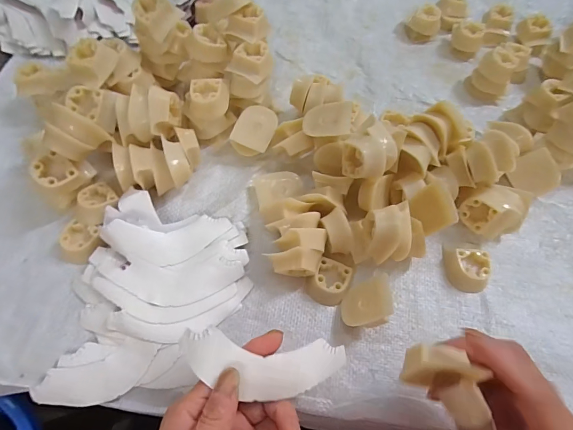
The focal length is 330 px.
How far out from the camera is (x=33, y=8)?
0.397 metres

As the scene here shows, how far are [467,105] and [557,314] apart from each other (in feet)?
0.821

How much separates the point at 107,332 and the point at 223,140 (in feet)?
0.708

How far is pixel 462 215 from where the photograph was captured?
31.0cm

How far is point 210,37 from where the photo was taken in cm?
33.6

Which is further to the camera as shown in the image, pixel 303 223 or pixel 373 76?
pixel 373 76

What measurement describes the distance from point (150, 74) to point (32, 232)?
7.64 inches

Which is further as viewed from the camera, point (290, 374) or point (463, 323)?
point (463, 323)

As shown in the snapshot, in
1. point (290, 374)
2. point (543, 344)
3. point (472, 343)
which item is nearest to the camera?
point (472, 343)

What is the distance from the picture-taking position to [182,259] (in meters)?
0.291

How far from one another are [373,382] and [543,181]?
26.2 centimetres

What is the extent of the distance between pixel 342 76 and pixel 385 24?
0.123 metres

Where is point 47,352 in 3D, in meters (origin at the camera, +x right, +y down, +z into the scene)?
(-0.190, 0.110, 0.261)

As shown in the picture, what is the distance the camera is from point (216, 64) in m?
0.346

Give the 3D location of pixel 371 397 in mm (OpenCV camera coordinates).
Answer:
(68, 145, 260)

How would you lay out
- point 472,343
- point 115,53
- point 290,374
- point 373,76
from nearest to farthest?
point 472,343, point 290,374, point 115,53, point 373,76

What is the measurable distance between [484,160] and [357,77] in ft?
0.661

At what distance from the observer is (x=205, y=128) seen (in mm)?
337

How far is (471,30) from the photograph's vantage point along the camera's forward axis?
0.424 meters

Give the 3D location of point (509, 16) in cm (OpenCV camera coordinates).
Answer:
(30.0, -26.7, 44.1)

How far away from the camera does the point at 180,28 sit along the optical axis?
33.9 cm

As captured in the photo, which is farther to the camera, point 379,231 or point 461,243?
point 461,243

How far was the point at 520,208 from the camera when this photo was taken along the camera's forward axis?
11.61 inches
